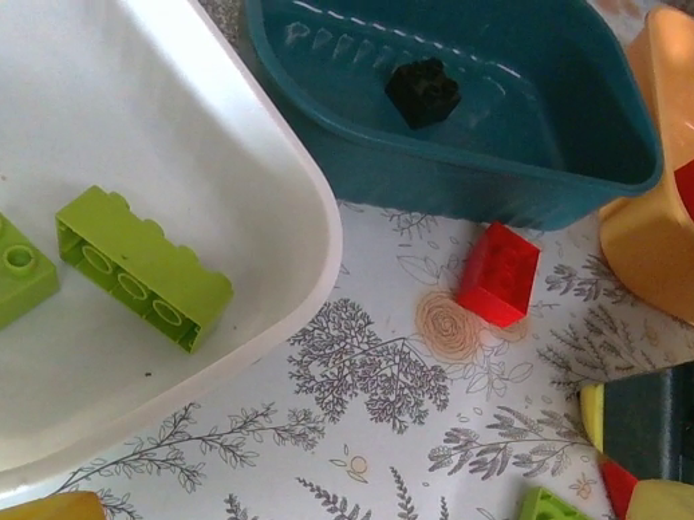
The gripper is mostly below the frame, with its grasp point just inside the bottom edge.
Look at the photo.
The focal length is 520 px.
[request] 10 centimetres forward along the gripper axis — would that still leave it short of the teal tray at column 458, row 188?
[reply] Yes
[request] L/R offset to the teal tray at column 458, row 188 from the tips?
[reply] 4.9 centimetres to the right
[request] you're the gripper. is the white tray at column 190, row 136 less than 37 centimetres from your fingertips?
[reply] Yes
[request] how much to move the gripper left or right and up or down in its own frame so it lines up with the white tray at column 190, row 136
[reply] 7.6 centimetres to the left and 4.6 centimetres up
